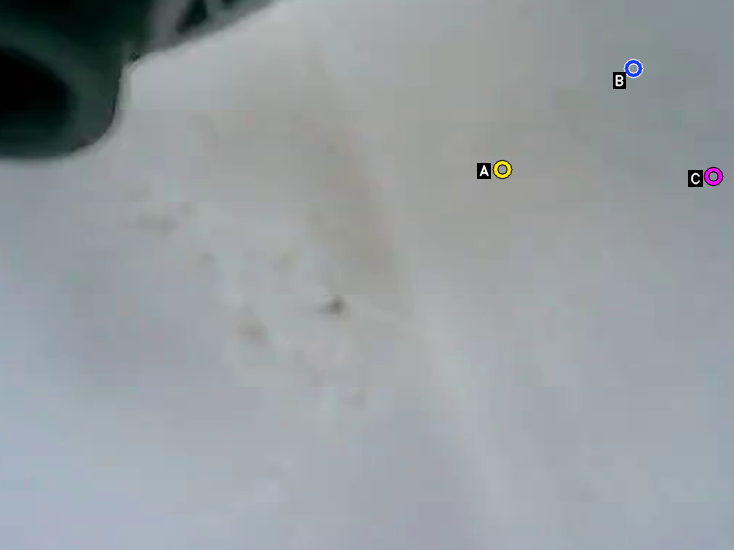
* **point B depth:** 150 mm.
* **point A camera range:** 160 mm.
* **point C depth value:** 155 mm.
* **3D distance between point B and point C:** 31 mm.
